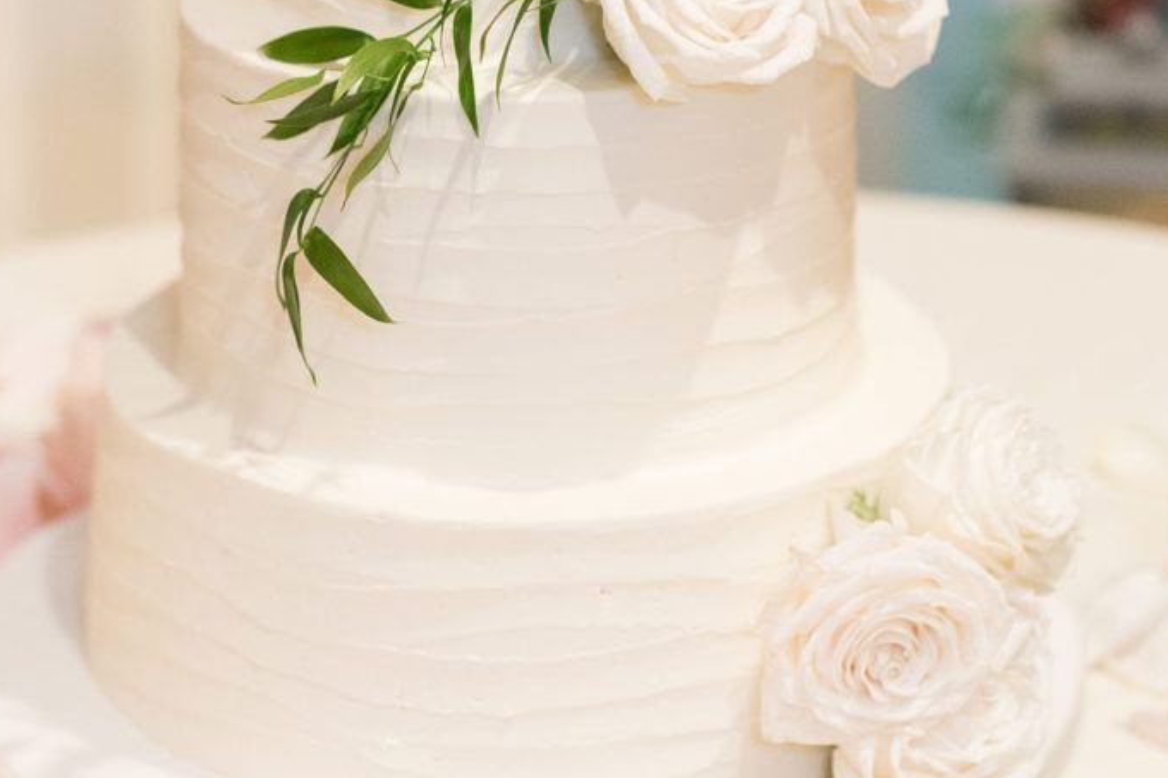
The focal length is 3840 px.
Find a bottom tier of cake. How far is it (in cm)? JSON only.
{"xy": [468, 603], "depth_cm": 117.8}
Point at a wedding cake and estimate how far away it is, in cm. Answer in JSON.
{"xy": [555, 196], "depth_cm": 117.1}
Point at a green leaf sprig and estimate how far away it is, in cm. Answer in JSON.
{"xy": [406, 60], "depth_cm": 115.1}
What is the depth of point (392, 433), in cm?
119.5
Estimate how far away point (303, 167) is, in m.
1.189
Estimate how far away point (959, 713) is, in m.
1.184
